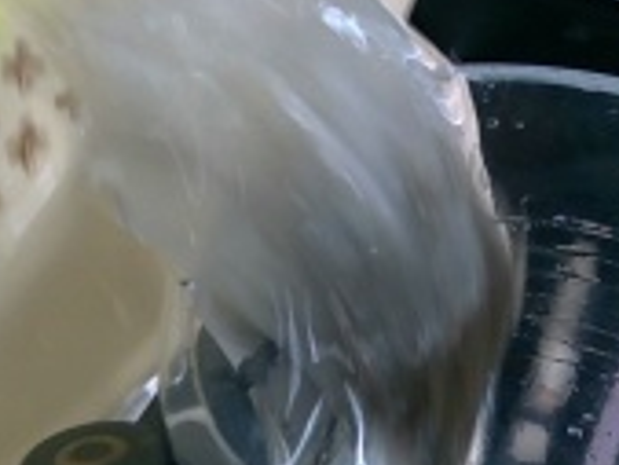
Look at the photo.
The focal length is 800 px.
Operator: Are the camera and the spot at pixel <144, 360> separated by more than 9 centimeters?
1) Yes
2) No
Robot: 1
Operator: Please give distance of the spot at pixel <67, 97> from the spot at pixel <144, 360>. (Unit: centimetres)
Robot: 4 centimeters
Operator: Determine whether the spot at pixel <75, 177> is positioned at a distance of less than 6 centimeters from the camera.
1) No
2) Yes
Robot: 1
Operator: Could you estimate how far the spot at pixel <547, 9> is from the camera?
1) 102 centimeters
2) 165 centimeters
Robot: 2
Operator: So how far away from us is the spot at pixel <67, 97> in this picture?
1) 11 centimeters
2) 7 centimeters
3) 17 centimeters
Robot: 1
